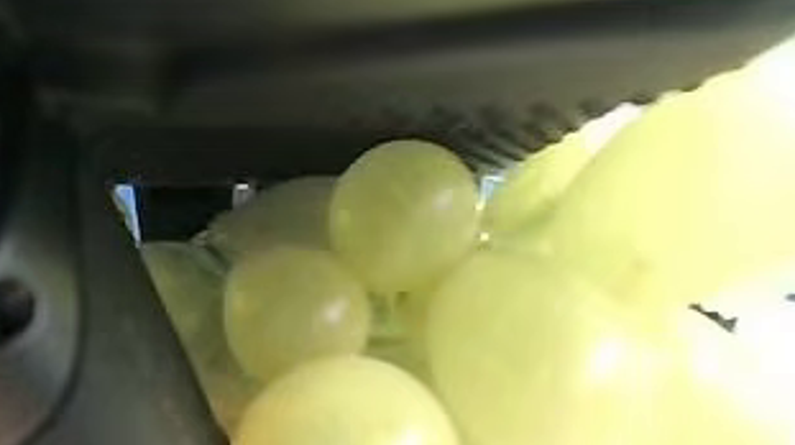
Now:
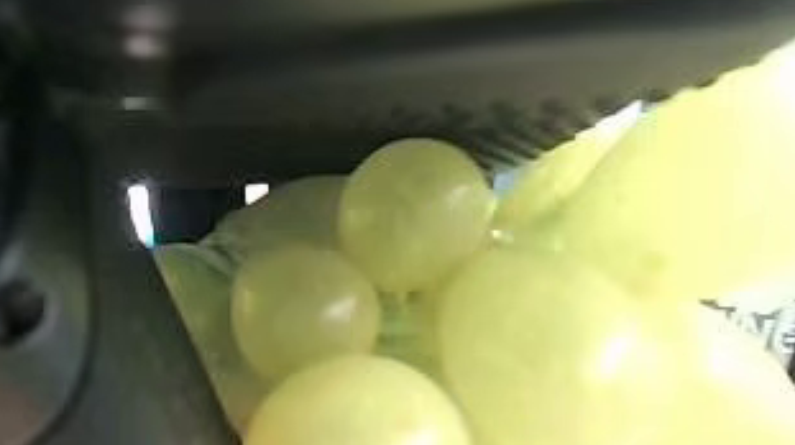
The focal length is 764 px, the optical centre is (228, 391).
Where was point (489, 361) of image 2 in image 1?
moved
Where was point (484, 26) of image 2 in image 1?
on the gripper
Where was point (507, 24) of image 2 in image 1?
on the gripper
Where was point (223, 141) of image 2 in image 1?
on the gripper
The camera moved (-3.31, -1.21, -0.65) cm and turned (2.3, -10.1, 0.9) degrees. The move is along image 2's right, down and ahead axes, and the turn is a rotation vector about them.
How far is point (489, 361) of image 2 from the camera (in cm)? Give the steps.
In image 1: it moved, so can't triangulate
Estimated depth ~ 7.8 cm
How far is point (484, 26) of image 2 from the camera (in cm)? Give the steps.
In image 1: it moves with the camera, so can't triangulate
Estimated depth ~ 5.4 cm
